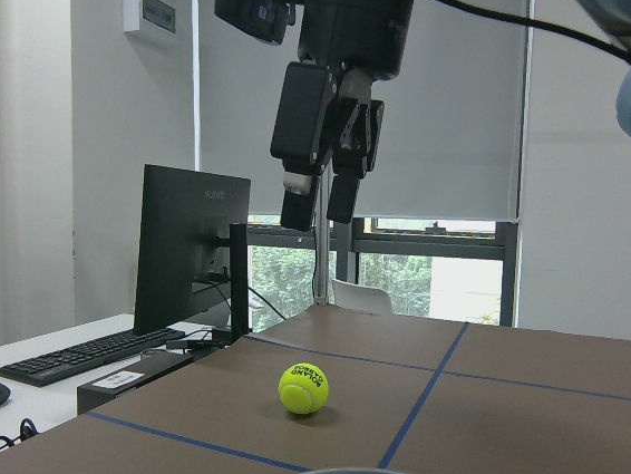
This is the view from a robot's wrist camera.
Is it the case that the spot at pixel x=565, y=150 is closer to the camera than the spot at pixel x=165, y=409? (Y/N)
N

Is it the case that the spot at pixel x=41, y=85 is closer to the camera than the spot at pixel x=500, y=337? (Y/N)
N

What depth would a depth sensor at the camera report for the spot at pixel x=576, y=200 (metres)? Number only.
2.22

How far does the spot at pixel x=493, y=187 lie from the point of view of this shot (metres)? Number only.
2.42

the camera and the spot at pixel x=520, y=226 more than 4 meters apart? (Y/N)
N

